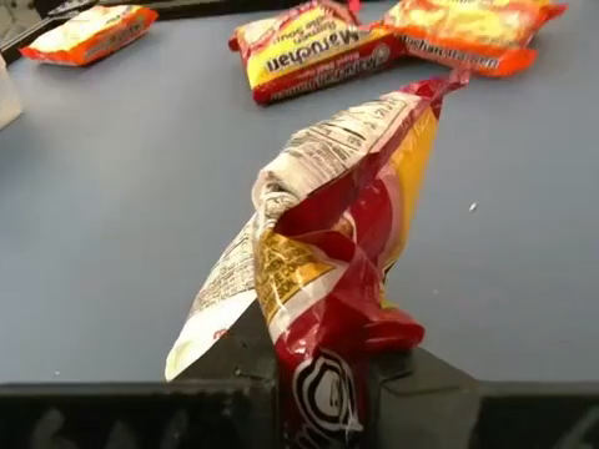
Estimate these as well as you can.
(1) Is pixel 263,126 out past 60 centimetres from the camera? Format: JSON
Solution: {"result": false}
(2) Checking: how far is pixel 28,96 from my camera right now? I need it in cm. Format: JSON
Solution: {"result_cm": 42.6}
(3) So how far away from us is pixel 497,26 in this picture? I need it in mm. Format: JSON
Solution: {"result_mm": 325}
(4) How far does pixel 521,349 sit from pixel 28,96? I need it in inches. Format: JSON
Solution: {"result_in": 20.0}
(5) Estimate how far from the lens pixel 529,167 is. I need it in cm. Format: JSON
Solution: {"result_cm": 25.2}
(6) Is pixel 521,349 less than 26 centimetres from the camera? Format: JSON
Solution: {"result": true}
